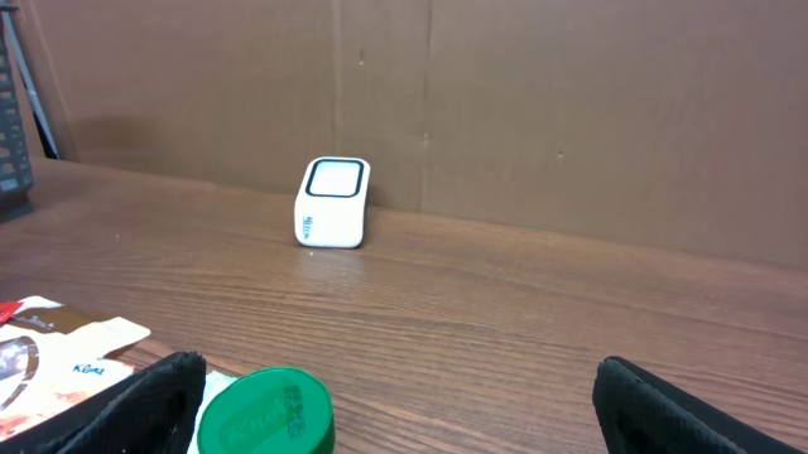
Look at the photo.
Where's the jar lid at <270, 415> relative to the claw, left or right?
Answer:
left
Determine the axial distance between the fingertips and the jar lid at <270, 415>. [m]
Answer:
0.076 metres
